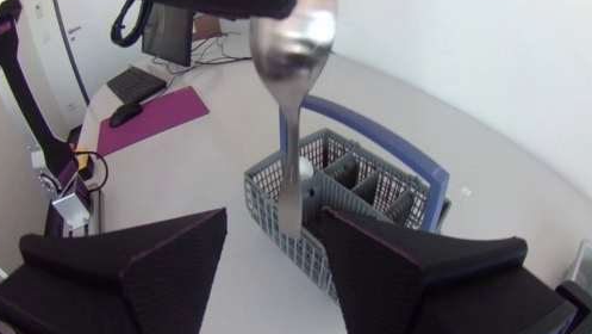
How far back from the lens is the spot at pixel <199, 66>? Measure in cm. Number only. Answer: 102.8
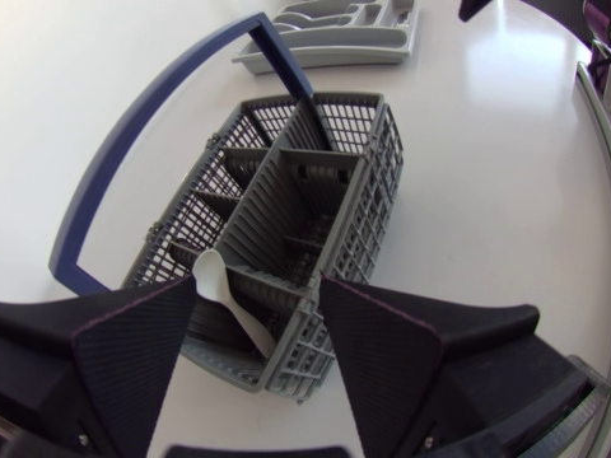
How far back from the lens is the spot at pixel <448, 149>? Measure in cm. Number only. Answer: 29.5
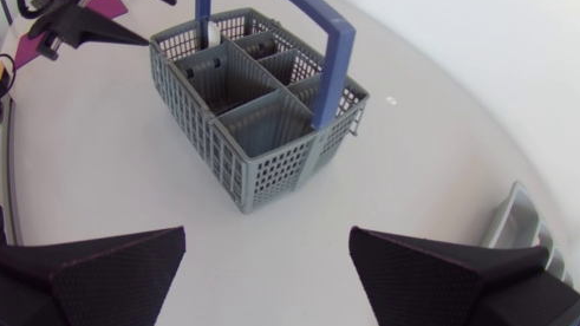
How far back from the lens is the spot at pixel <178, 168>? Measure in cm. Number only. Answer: 31.0
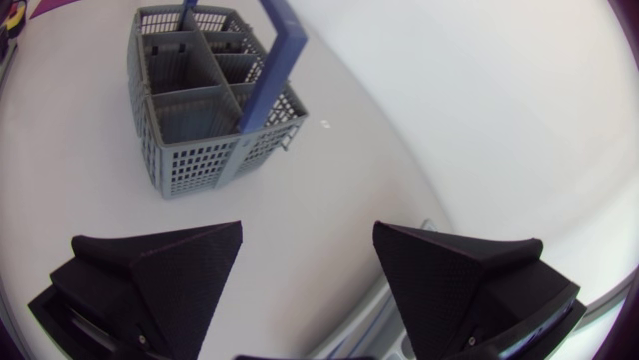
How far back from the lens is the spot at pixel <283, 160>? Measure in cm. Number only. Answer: 33.9
